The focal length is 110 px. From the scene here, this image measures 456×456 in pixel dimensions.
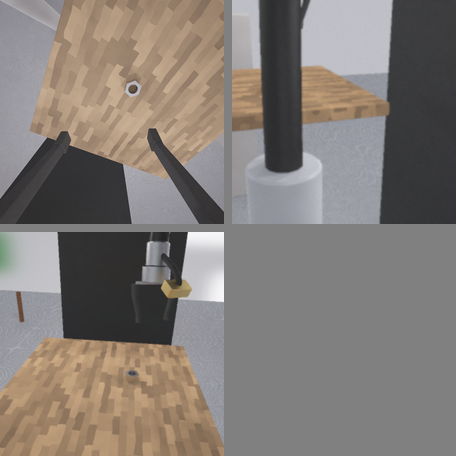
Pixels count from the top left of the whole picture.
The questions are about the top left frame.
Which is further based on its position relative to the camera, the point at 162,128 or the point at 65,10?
the point at 162,128

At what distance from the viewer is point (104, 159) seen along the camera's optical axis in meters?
0.71

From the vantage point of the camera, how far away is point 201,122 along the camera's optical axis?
300 millimetres

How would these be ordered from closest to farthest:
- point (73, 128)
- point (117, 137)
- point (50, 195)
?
point (73, 128)
point (117, 137)
point (50, 195)

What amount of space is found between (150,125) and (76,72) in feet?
0.76

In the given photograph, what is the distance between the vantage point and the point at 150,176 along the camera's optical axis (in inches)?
75.25

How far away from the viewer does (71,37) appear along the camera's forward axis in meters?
0.20

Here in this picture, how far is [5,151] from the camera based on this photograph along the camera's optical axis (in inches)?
60.13

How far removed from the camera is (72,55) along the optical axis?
214 millimetres

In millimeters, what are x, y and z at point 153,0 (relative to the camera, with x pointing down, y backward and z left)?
(-191, -182, -72)

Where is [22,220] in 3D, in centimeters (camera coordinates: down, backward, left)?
(34.3, -33.7, 28.5)

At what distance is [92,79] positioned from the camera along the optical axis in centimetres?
23.7

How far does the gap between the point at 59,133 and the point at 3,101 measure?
55.42 inches

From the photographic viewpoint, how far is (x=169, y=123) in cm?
29.8

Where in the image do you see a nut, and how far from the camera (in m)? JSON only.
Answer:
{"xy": [135, 91], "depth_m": 0.243}

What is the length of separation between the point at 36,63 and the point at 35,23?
12.54 inches

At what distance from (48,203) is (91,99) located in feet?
1.45

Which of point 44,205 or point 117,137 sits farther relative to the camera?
point 44,205
